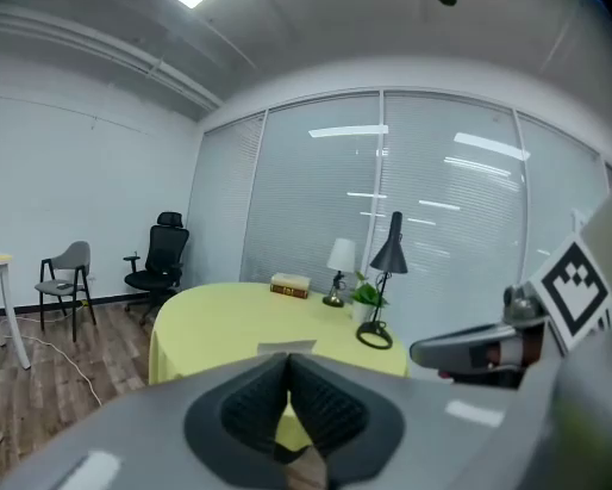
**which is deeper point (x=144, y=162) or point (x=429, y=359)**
point (x=144, y=162)

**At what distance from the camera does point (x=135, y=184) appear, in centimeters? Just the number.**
151.2

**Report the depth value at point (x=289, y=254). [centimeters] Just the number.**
142.7

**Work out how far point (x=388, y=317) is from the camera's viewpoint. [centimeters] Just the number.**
111.3

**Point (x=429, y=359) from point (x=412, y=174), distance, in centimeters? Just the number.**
129.7

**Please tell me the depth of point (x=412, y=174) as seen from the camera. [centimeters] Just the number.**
112.4

